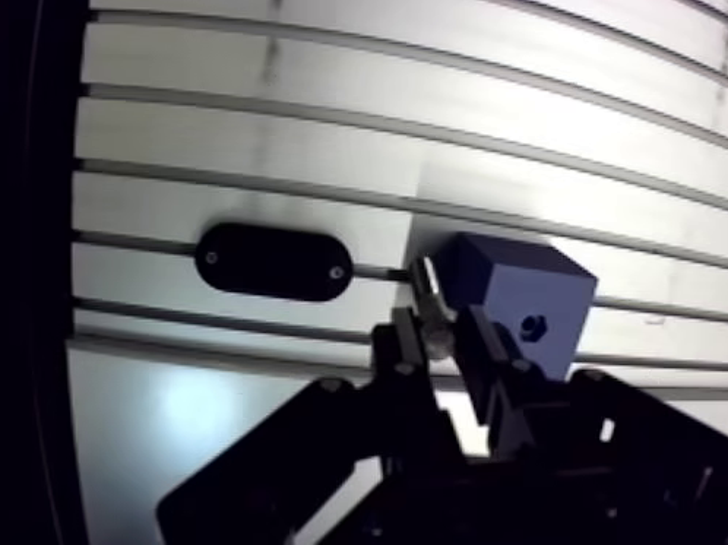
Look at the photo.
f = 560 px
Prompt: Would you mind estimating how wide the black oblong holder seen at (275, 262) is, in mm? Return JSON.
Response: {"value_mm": 44}

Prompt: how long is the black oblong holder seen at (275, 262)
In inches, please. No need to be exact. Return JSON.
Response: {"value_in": 4}

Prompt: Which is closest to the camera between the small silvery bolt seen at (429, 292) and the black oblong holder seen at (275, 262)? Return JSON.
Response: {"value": "small silvery bolt"}

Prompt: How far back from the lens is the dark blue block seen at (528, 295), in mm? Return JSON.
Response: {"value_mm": 320}

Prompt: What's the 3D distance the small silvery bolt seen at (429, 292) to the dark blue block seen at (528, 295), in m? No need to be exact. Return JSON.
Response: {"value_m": 0.16}

